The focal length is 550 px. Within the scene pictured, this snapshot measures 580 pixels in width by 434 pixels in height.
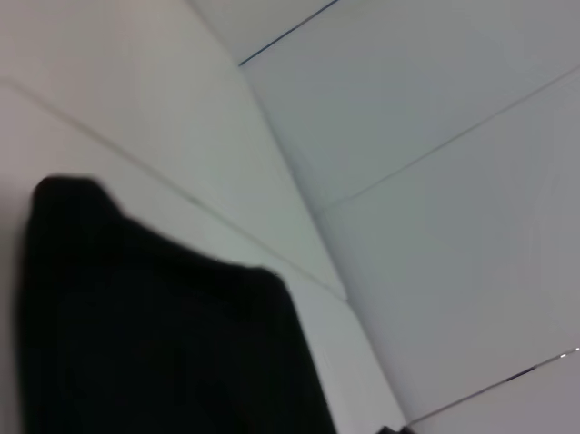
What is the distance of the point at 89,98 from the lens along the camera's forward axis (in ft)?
1.39

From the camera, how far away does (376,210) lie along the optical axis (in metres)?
0.98

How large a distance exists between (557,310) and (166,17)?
71.1 centimetres

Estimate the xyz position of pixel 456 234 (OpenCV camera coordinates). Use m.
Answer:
(0.272, 0.029, 0.912)

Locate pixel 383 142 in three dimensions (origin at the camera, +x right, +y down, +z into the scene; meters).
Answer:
(0.168, -0.136, 1.006)

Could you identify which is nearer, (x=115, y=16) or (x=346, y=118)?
(x=115, y=16)

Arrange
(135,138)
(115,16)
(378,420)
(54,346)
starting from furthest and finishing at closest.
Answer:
(378,420), (115,16), (135,138), (54,346)

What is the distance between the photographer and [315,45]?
110.3cm

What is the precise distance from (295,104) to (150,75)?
0.54m

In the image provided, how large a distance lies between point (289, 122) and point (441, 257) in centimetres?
39.8

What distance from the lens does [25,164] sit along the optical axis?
303 mm

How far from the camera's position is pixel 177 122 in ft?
1.94

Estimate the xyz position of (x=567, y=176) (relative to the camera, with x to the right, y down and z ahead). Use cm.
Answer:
(42.8, -6.2, 86.8)

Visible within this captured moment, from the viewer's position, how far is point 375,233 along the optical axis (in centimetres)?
96.8

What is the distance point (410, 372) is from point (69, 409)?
73.0 centimetres

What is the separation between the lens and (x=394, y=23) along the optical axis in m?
1.05

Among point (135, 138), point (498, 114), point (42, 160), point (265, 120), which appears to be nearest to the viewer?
point (42, 160)

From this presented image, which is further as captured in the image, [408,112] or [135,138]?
[408,112]

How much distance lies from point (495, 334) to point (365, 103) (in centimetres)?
46.5

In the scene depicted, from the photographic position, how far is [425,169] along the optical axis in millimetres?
961

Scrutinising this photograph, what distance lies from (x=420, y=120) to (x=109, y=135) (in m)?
0.69

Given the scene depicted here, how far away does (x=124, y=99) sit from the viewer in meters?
0.48

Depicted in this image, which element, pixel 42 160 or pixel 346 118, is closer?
pixel 42 160
